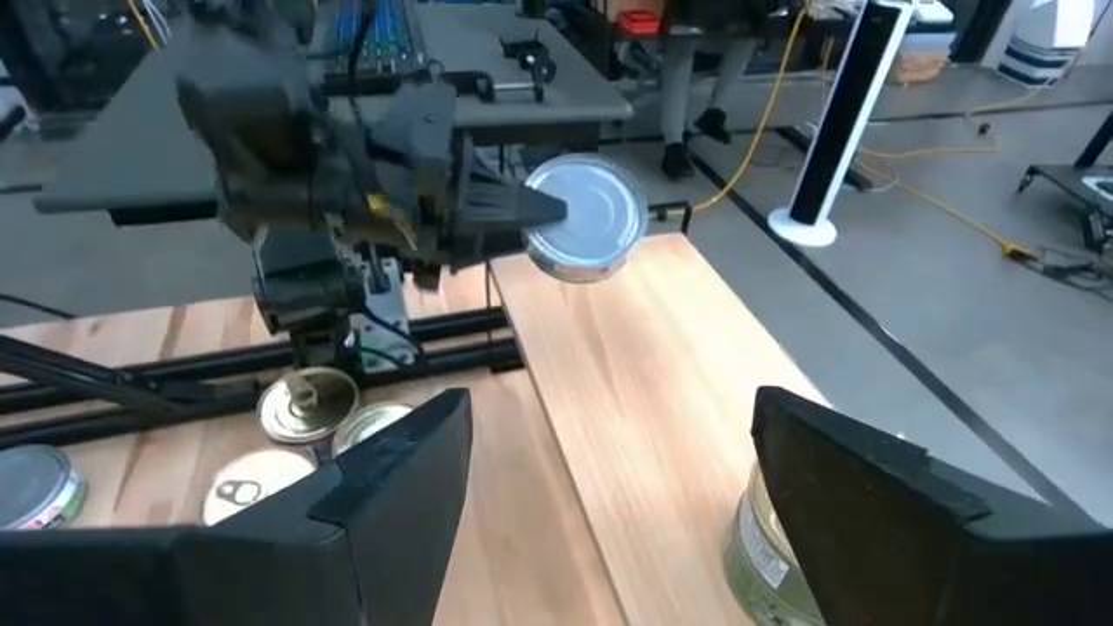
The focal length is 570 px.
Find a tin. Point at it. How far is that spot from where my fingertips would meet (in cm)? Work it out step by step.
Where the fingertips would meet: at (622, 410), depth ≈ 10.9 cm
Tin: at (578, 249), depth ≈ 37.4 cm
Ahead = object depth - fingertip depth = 37.4 - 10.9 = 26.5 cm
Right of the fingertips ≈ -0.4 cm
Down from the fingertips ≈ -6.1 cm
Straight-line distance = √(ahead² + right² + down²) = √(26.5² + (-0.4)² + (-6.1)²) = 27.2 cm
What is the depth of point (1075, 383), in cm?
192.9
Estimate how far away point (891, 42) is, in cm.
199.3
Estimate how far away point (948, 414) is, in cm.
178.6
